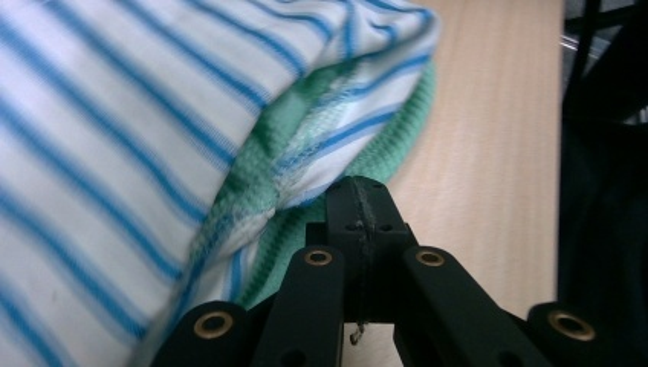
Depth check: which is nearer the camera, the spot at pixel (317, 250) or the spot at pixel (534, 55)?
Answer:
the spot at pixel (317, 250)
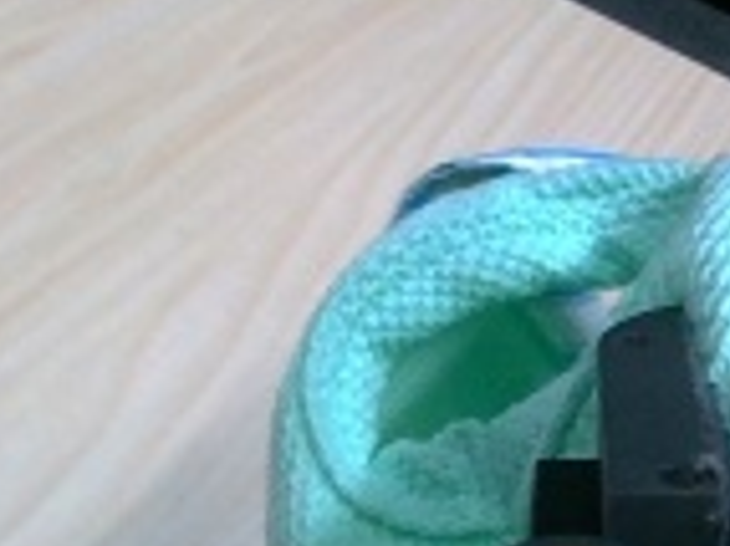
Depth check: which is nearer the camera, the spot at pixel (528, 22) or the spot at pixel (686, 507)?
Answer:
the spot at pixel (686, 507)
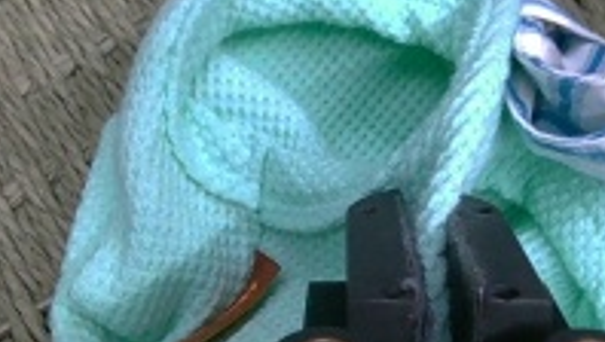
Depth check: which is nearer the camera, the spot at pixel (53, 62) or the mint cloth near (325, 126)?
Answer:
the mint cloth near (325, 126)
